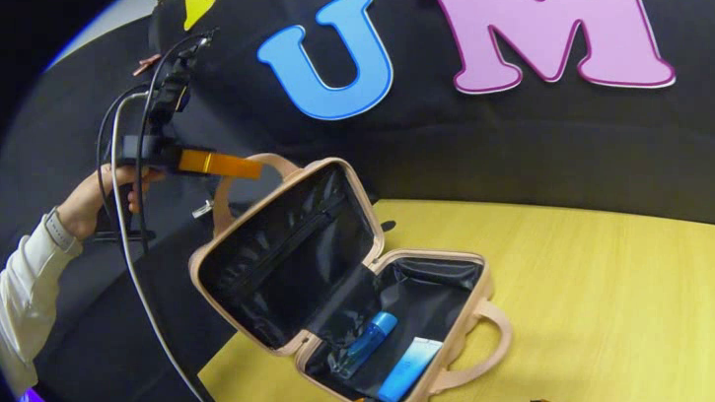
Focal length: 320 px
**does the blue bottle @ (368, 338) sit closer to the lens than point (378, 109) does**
yep

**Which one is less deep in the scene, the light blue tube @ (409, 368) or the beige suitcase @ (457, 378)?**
the beige suitcase

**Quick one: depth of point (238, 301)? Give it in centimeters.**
39.5 cm

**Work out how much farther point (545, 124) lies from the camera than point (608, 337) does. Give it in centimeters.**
17.5 cm

